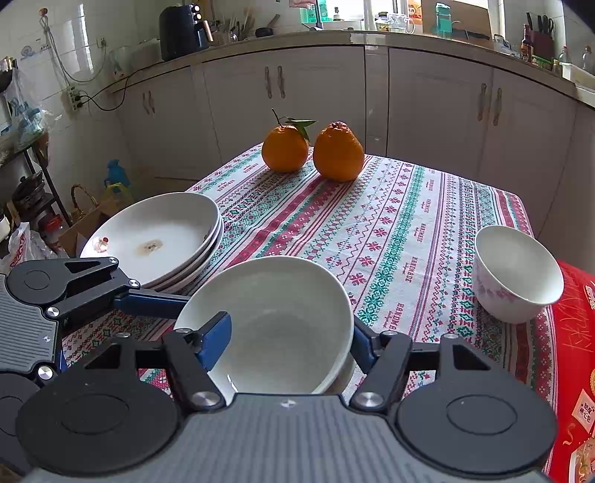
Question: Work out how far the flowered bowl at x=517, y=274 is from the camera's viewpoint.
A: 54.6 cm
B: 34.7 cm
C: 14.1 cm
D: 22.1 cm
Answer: D

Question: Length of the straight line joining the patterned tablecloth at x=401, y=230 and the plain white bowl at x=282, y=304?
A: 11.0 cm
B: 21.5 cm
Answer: B

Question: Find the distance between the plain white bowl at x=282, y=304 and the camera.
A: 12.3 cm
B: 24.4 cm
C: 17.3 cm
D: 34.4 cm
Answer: C

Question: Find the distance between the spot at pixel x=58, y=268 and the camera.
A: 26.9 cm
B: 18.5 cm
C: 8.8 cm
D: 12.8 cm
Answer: D

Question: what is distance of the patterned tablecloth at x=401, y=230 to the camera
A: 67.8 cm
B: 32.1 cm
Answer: B

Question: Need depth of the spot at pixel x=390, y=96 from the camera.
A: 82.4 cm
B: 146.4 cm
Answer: A

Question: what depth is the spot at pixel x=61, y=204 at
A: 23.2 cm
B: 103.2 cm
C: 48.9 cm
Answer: B

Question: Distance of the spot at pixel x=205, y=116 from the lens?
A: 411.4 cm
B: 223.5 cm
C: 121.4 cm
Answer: C

